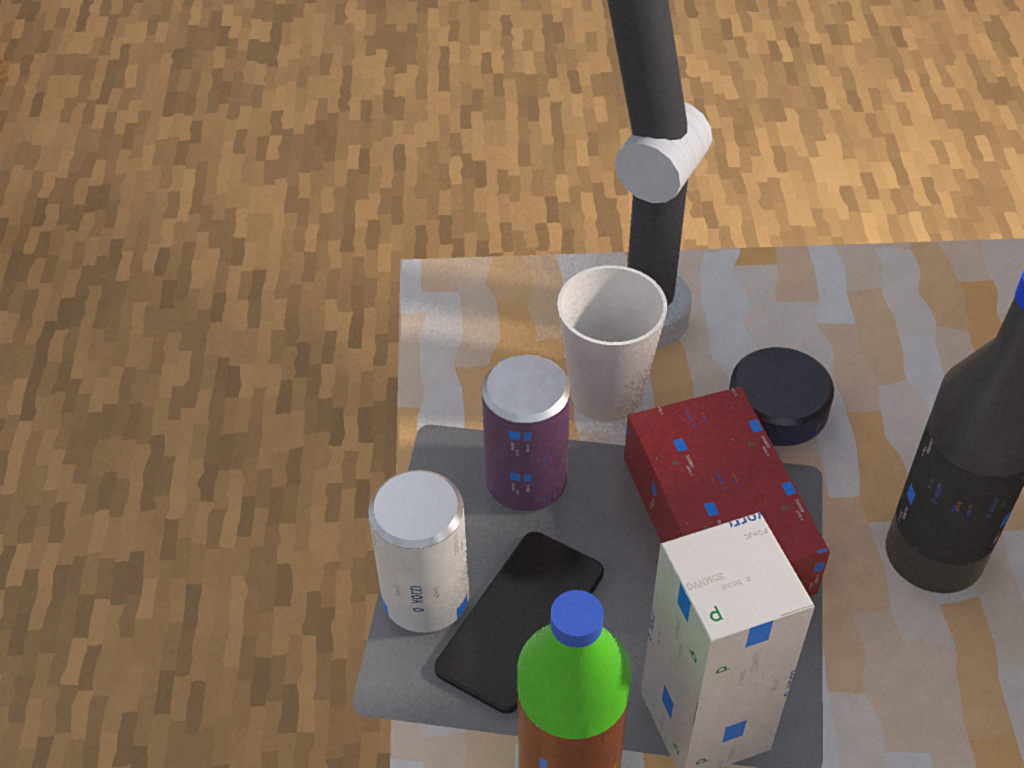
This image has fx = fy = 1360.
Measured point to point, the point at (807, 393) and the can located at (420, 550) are 373 mm apart.
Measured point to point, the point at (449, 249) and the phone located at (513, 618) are 1322 mm apart.
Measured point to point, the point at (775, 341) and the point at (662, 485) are 238 mm apart.
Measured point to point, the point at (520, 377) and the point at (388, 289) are 1223 mm apart.
